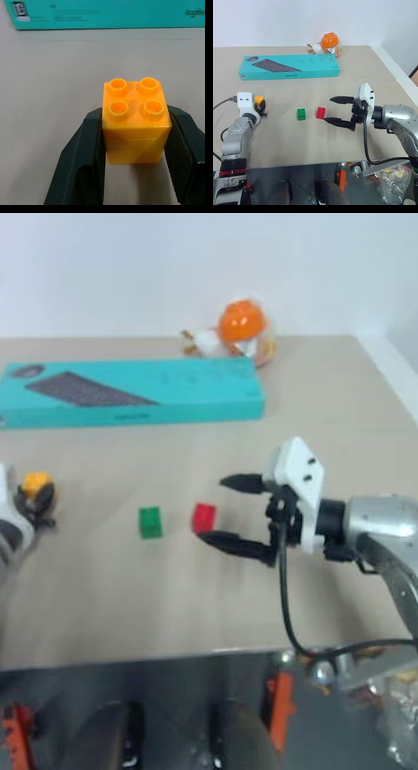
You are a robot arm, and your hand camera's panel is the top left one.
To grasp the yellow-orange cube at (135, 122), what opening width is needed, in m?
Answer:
approximately 0.031m
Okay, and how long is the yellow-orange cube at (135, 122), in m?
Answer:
approximately 0.045m
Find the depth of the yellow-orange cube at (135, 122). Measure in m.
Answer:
approximately 0.076m
